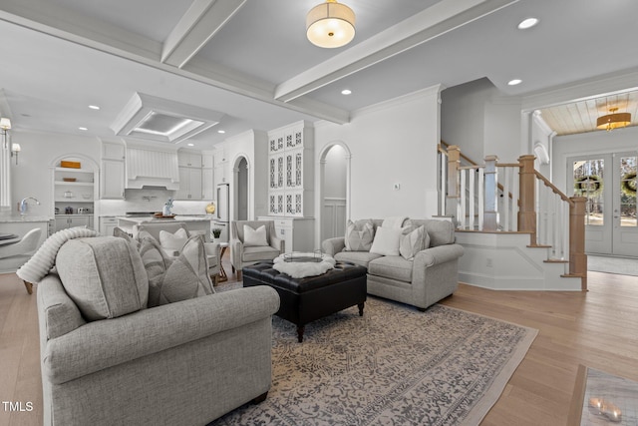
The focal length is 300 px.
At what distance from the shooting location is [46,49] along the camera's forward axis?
3.33 meters

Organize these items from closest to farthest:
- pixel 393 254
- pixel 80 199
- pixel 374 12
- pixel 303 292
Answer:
pixel 303 292
pixel 374 12
pixel 393 254
pixel 80 199

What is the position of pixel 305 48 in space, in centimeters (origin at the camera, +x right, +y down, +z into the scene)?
(-16, -193, 356)

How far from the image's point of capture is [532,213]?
4.11 meters

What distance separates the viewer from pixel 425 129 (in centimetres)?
469

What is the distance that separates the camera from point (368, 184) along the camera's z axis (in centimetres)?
554

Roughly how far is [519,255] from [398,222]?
5.49ft

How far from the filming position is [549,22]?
300 cm

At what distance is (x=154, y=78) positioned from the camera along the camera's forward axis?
4.09m

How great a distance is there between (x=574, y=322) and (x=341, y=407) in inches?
104

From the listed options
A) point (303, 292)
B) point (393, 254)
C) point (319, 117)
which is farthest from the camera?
point (319, 117)

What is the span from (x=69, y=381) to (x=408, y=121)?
4947 millimetres

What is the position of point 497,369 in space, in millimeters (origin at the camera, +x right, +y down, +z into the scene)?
(1231, 1077, 2090)

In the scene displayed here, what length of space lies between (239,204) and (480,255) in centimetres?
642

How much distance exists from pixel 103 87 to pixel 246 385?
4.76 metres

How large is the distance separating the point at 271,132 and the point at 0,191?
533 cm

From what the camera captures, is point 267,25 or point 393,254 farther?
point 393,254

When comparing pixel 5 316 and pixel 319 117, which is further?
pixel 319 117

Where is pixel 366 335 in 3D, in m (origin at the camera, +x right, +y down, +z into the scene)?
(0.40, 1.05, 2.59)

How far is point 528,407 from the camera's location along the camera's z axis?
1.72 m

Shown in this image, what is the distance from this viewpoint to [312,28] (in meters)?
2.58

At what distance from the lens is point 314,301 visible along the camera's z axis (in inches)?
99.7

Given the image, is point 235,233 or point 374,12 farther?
point 235,233
